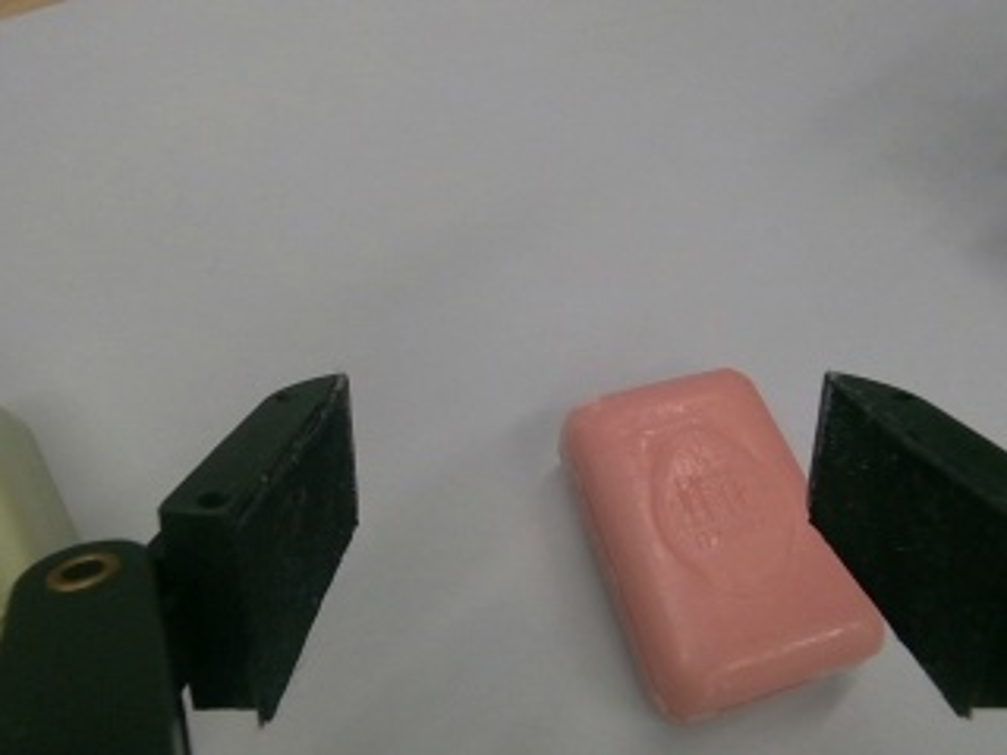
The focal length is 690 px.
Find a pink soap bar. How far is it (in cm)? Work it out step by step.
Location: (747, 611)
Opposite edges: (663, 386), (776, 686)
Apparent size = √((776 − 663)² + (686 − 386)²) = 321 px
True size ≈ 7.2 cm
Depth = focal length × true size / apparent size = 690 × 7.2 / 321 = 15.5 cm
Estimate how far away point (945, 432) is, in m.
0.081
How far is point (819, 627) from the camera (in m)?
0.146
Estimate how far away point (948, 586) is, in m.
0.074
